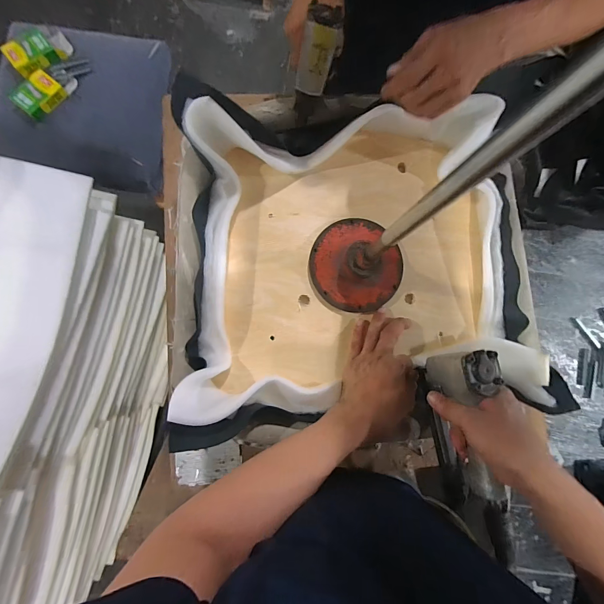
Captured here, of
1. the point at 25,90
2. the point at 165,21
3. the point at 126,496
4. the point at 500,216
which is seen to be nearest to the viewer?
the point at 500,216

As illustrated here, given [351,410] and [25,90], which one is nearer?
[351,410]

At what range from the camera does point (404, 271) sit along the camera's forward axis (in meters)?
0.520

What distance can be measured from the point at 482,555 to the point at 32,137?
1.214 meters

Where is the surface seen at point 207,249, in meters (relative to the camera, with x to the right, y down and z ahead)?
(-0.137, -0.076, 0.474)

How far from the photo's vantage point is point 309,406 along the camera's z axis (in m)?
0.458

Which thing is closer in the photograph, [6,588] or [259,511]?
[259,511]

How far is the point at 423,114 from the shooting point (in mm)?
421

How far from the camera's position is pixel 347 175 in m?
0.534

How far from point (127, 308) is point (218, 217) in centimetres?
54.8

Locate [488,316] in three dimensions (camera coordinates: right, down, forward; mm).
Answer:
(300, 23, 522)

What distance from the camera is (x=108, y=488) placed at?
101.4 centimetres

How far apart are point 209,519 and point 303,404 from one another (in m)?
0.192

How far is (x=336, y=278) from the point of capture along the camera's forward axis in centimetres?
50.2

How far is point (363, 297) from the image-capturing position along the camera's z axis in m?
0.499

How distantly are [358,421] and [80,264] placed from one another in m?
0.599

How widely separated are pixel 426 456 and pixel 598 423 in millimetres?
689

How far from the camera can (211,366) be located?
46.1cm

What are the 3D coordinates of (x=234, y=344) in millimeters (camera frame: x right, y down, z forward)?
(-102, 64, 494)

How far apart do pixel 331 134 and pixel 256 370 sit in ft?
1.253

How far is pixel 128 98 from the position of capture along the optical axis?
92.0cm

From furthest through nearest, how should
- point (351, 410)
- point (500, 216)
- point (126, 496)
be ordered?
1. point (126, 496)
2. point (500, 216)
3. point (351, 410)

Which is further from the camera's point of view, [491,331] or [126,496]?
[126,496]
